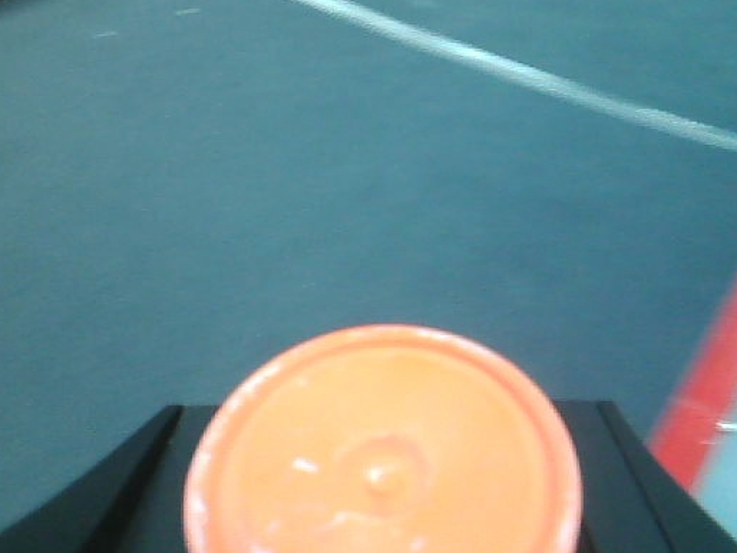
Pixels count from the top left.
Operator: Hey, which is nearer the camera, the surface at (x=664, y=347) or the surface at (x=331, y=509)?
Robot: surface at (x=331, y=509)
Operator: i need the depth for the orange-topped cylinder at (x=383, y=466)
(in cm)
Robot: 8.8
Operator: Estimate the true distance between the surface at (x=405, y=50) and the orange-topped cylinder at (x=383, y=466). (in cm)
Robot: 73.9
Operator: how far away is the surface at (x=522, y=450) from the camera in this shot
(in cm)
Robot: 8.9
